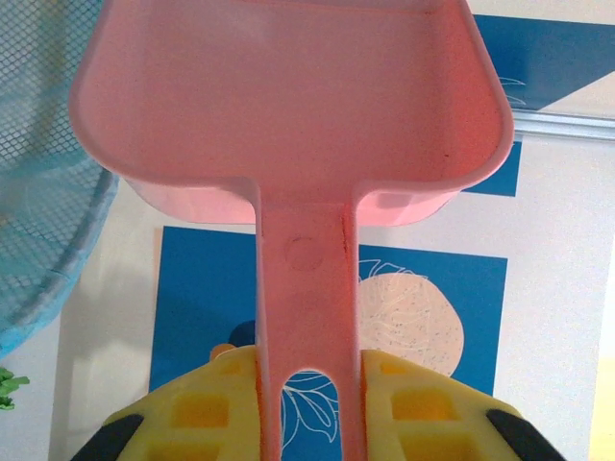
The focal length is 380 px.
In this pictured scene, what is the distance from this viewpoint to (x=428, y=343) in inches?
26.42

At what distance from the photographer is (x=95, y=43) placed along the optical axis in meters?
0.11

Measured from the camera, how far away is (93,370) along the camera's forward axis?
66.6cm

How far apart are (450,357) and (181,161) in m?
0.66

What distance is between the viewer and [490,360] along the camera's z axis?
0.67 metres

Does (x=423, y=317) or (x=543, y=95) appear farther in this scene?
(x=423, y=317)

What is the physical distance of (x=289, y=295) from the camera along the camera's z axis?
8.8cm

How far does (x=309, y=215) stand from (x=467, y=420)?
0.176 feet

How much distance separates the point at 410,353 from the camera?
671 mm

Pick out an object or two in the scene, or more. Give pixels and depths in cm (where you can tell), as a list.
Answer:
- green scrap [8,387]
- pink dustpan [288,106]: 14.8 cm

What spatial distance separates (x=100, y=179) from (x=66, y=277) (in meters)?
0.05

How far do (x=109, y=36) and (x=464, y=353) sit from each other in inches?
27.94

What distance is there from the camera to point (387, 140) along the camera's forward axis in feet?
0.48

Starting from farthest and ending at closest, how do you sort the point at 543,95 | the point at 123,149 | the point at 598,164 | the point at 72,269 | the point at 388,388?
1. the point at 598,164
2. the point at 543,95
3. the point at 72,269
4. the point at 123,149
5. the point at 388,388

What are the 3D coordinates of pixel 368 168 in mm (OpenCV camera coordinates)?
(23, -23, 143)

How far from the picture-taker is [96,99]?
11.3 cm

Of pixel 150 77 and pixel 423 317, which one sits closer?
pixel 150 77

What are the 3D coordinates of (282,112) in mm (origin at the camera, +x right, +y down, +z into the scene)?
(-10, -45, 147)
